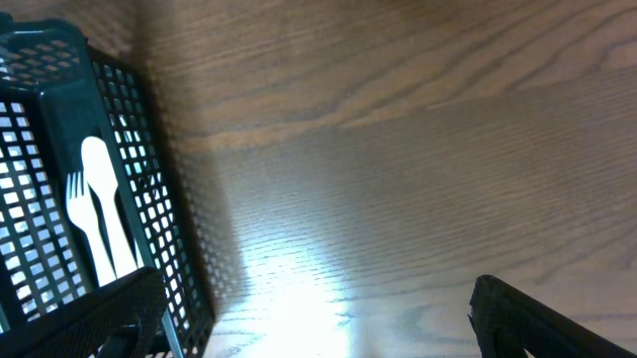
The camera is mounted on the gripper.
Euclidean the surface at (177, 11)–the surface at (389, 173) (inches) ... 9.2
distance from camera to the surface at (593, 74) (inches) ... 10.8
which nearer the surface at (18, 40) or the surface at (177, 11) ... surface at (18, 40)
